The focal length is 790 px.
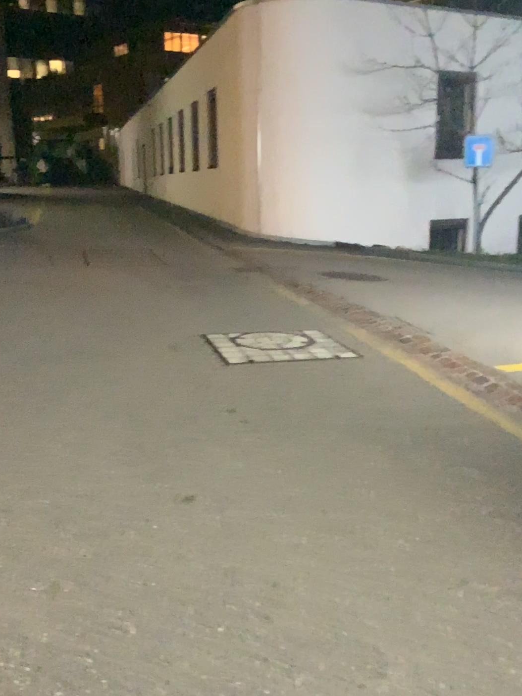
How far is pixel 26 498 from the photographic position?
3.42 m

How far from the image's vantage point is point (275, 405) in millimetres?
4751

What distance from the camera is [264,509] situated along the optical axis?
134 inches

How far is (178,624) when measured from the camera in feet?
8.30

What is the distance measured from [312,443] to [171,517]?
1124mm

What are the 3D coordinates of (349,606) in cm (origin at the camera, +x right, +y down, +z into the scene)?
(30, 88, 267)

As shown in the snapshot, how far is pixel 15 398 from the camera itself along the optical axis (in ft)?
15.4

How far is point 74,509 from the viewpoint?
3335mm

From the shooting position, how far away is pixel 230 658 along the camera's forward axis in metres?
2.37

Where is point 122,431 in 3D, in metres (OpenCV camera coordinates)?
(-0.76, 0.46, 4.27)

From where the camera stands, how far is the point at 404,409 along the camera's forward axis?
4.75m

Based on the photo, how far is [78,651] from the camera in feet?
7.79

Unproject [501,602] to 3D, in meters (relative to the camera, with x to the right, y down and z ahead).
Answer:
(0.83, 0.88, 2.74)
